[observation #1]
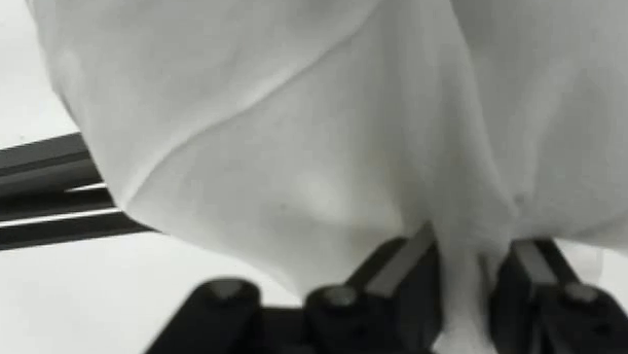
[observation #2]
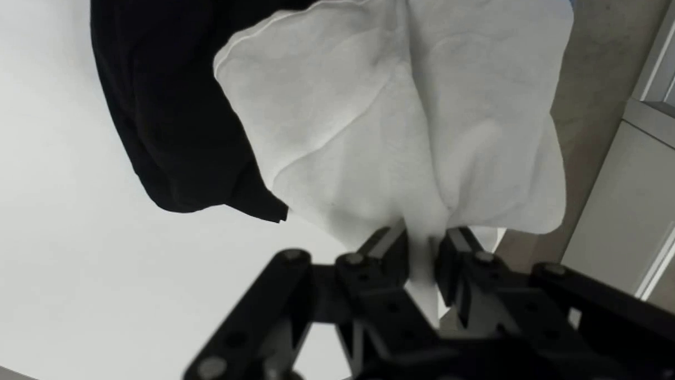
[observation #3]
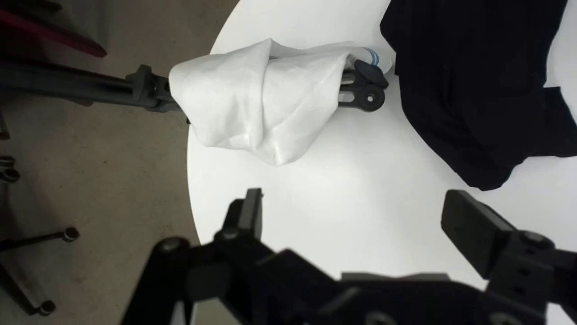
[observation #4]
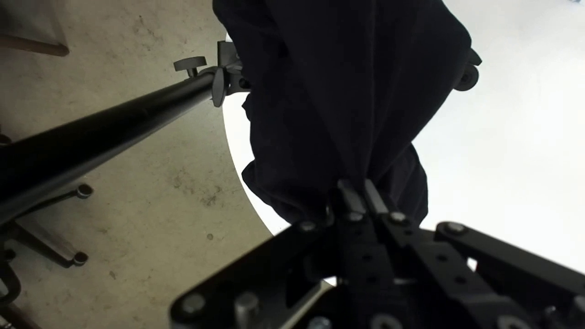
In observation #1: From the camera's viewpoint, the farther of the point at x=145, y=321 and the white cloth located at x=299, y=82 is the point at x=145, y=321.
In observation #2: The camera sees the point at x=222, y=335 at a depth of 0.092 metres.
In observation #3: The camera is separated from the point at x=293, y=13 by 0.565 metres.
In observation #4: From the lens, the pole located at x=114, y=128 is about 0.204 metres away.
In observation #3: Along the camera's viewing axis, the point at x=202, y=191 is 0.639 metres out.
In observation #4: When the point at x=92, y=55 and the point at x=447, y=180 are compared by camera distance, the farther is the point at x=92, y=55.
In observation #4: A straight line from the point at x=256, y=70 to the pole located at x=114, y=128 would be 0.094 metres long.
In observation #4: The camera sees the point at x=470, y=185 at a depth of 0.618 metres.
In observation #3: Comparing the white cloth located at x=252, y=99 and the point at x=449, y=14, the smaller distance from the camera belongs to the white cloth located at x=252, y=99.
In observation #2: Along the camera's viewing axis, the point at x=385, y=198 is 0.157 metres out.
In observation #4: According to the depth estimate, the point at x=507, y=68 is 0.533 metres from the camera.
